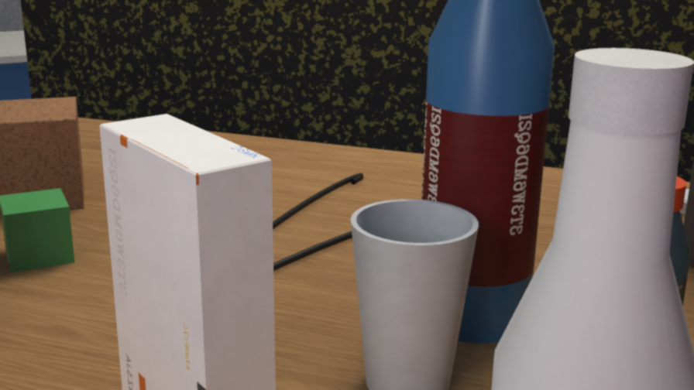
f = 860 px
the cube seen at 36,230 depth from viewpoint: 64.0 cm
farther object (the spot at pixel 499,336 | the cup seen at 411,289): the spot at pixel 499,336
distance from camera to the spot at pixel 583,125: 22.5 cm
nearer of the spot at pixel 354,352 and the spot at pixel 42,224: the spot at pixel 354,352
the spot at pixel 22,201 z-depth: 65.4 cm
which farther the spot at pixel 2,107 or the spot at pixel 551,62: the spot at pixel 2,107
